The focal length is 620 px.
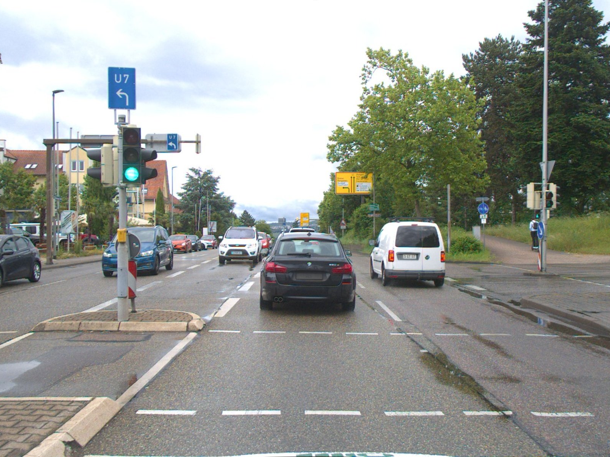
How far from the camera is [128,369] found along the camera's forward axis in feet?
22.4

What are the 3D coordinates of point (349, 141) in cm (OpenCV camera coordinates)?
(315, -597, 4399)

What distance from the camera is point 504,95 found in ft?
192

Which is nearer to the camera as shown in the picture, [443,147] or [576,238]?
[576,238]

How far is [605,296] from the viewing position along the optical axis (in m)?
13.2

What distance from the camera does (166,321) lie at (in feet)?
31.0

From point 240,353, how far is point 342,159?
39348 millimetres

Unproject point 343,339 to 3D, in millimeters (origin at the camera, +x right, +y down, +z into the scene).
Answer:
(538, 1494, 8654)

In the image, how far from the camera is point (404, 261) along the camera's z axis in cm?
1669

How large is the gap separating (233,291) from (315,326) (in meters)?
5.68

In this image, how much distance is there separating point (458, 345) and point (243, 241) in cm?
2082

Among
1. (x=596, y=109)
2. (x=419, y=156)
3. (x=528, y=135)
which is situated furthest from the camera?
(x=528, y=135)

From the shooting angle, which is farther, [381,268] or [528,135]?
[528,135]

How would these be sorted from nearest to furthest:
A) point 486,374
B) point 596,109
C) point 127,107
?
point 486,374 → point 127,107 → point 596,109

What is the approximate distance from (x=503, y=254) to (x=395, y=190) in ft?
62.5

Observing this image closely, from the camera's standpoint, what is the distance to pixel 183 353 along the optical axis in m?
7.58

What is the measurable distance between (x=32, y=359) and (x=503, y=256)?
30.8 metres

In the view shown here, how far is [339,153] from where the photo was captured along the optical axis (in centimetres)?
4616

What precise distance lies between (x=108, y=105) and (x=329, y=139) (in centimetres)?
3733

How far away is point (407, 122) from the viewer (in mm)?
42646

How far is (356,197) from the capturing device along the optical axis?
59929 mm

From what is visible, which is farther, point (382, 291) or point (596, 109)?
point (596, 109)

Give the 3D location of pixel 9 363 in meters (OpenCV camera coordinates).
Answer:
(-3.35, 1.45, 7.01)
